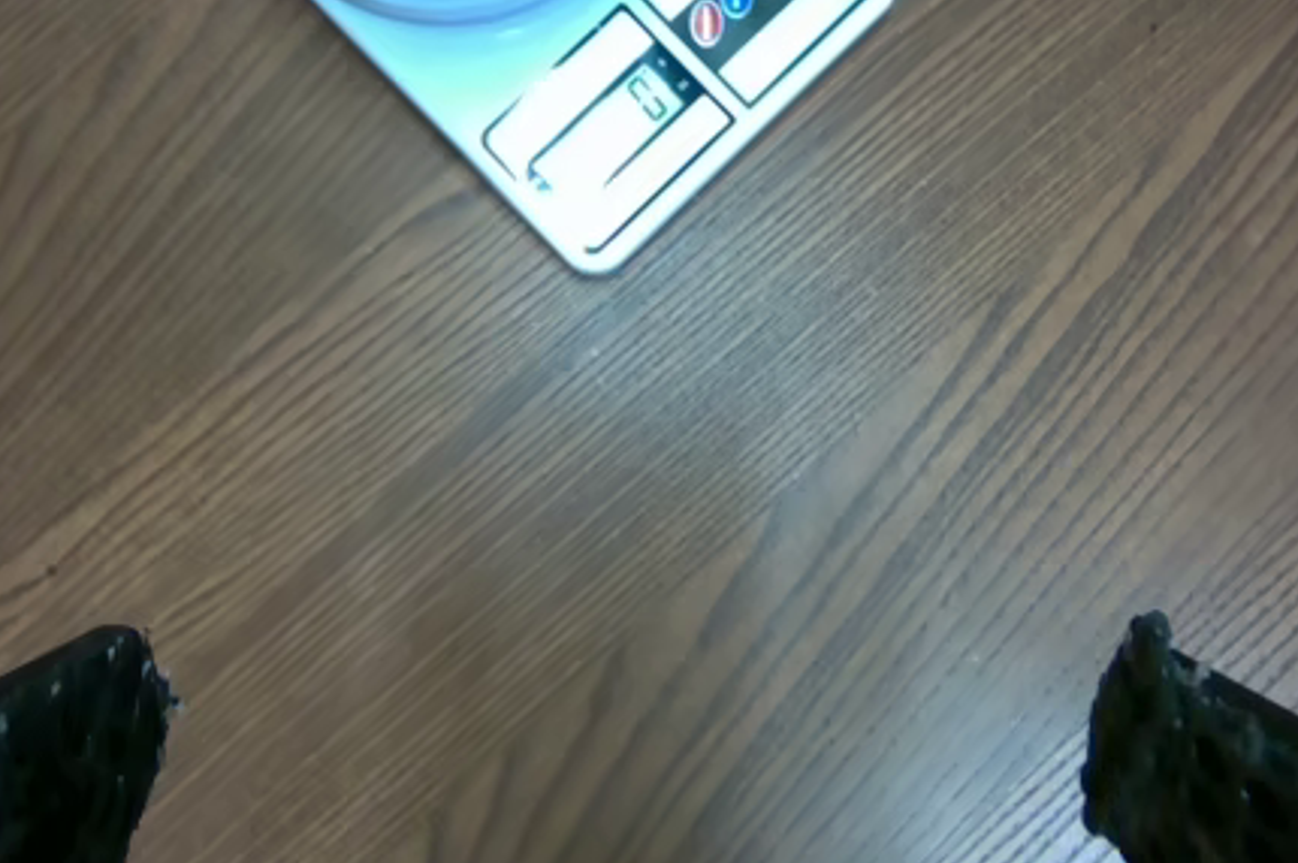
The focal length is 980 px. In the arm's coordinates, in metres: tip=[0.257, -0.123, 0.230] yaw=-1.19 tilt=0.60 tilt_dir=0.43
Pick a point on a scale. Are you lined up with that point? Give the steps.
Scale: at (599, 49)
Spot straight below the gripper: (660, 537)
Gap right in the picture ~ -0.020 m
Gap up in the picture ~ 0.162 m
Picture right, in the arm's axes = (cos(yaw), sin(yaw)) = (cos(-1.19), sin(-1.19)) = (0.372, -0.928)
Picture up, in the arm's axes = (-sin(yaw), cos(yaw)) = (0.928, 0.372)
Move = gap right * picture right + gap up * picture up = -0.020 * (0.372, -0.928) + 0.162 * (0.928, 0.372) = (0.143, 0.079) m
New position = tip + move = (0.257, -0.123) + (0.143, 0.079) = (0.400, -0.044) m
Length of the move = sqrt(0.143**2 + 0.079**2) = 0.163 m
Lined up (within 0.02 m)? 0.163 >= 0.02, so no
